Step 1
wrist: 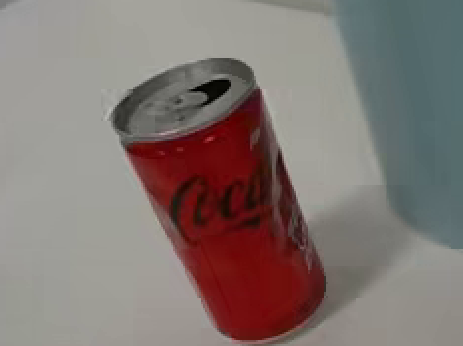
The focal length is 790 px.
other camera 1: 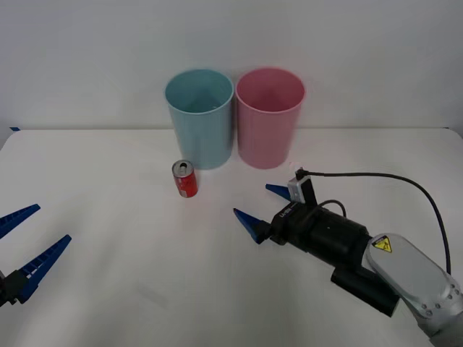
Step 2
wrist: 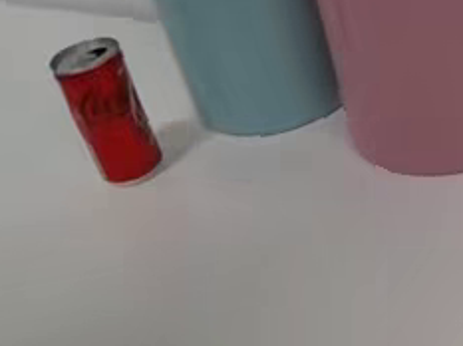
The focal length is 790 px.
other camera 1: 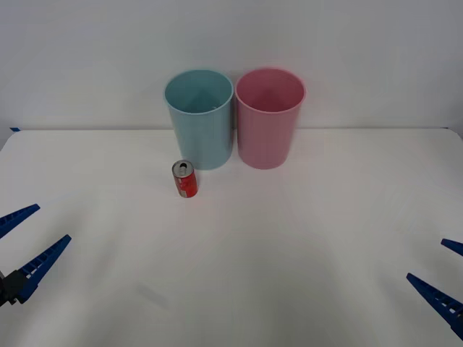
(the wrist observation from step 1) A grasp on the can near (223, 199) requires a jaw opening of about 5.0 centimeters.
